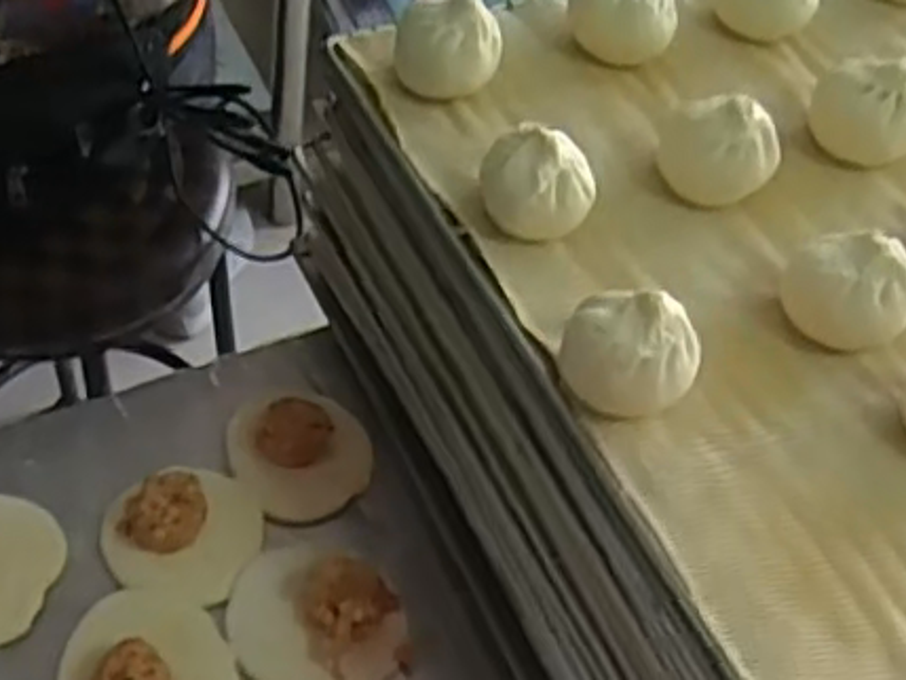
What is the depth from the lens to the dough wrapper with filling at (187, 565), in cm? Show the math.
Edge pixels: (100, 534), (263, 534)
Real span parallel to the image plane ≈ 8.7 cm
Apparent span = 263 − 100 = 163 px
Focal length ≈ 1190 px
Distance = focal length × real span ÷ apparent span = 1190 × 8.7 ÷ 163 = 63.5 cm
